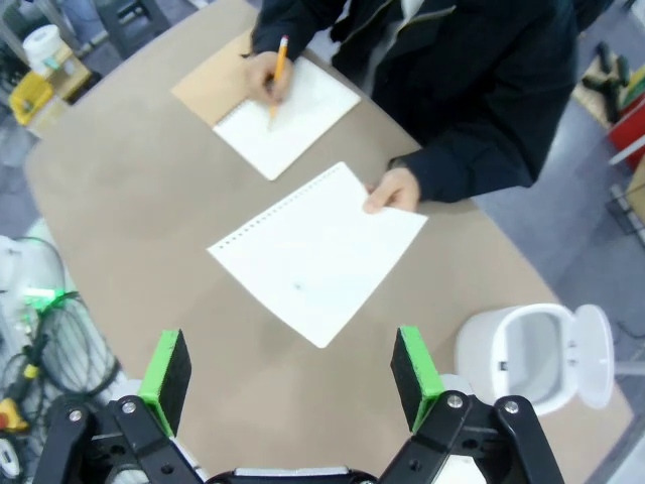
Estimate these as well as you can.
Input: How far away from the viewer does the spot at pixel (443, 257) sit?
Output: Around 53 centimetres.
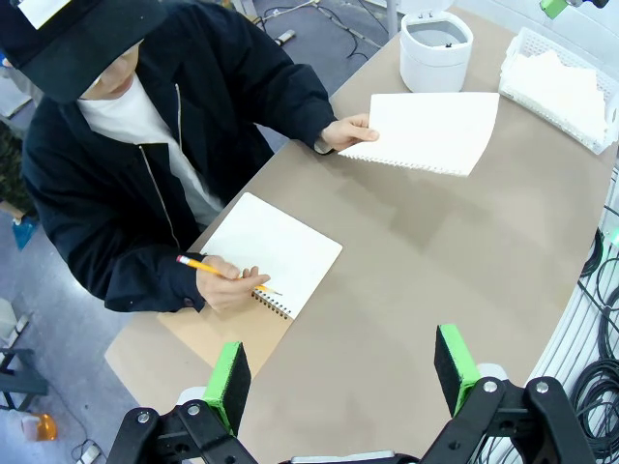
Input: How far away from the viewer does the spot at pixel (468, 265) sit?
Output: Around 52 centimetres.
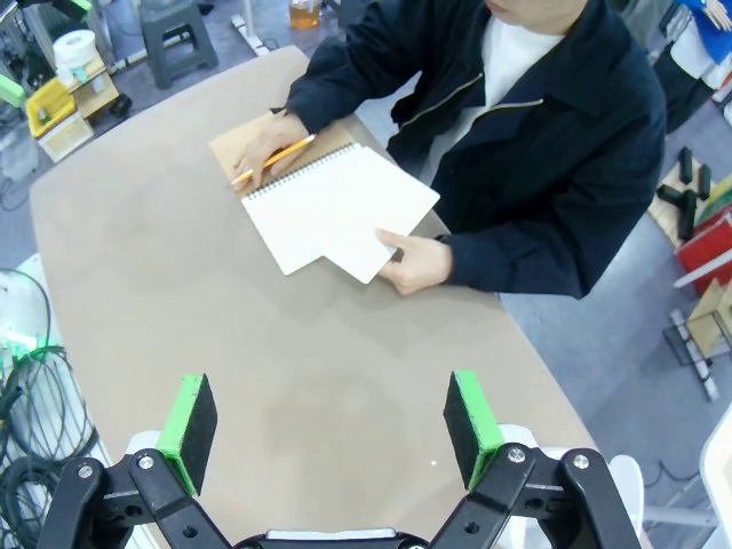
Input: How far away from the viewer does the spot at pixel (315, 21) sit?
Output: Around 189 centimetres.
